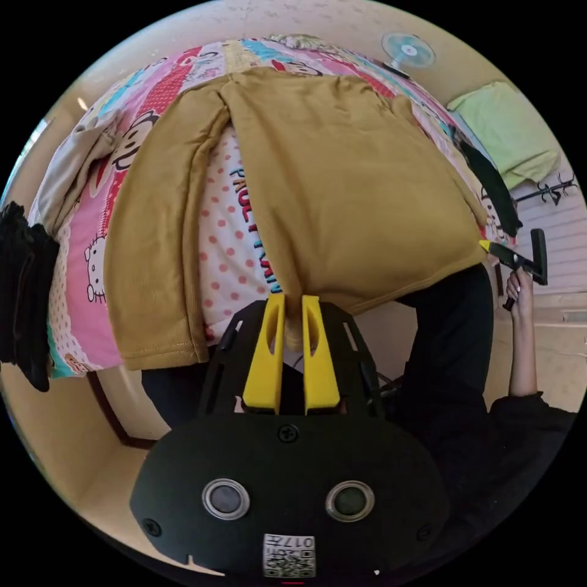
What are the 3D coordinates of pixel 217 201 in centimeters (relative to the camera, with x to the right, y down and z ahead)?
(-8.0, -10.1, 15.3)

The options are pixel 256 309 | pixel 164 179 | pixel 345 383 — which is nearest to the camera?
pixel 345 383

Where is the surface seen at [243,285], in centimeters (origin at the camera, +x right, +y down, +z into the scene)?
(-5.1, -1.3, 16.6)

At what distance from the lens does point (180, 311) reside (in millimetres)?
148

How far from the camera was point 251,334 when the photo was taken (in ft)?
0.291

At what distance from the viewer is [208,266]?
0.503 ft

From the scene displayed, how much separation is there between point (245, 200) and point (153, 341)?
7.13 inches

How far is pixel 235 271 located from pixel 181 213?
84mm

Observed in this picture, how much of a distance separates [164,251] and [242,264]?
8.4cm

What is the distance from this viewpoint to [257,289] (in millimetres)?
169

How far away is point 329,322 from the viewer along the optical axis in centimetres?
9.9

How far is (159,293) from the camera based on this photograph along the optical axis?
143 millimetres

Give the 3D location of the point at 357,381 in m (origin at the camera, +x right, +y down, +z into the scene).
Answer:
(0.027, 0.036, 0.068)

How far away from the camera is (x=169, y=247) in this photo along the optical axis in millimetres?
140

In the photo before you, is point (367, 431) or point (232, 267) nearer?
point (367, 431)

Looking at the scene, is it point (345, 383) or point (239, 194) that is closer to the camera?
point (345, 383)

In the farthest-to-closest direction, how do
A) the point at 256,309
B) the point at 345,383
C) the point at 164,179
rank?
the point at 164,179, the point at 256,309, the point at 345,383

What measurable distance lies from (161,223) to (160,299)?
8.0 cm

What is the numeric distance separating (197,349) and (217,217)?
0.445 feet

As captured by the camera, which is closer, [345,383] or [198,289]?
[345,383]

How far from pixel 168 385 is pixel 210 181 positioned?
0.250m

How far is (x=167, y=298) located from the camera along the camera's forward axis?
0.145 metres

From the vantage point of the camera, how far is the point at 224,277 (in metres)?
0.159
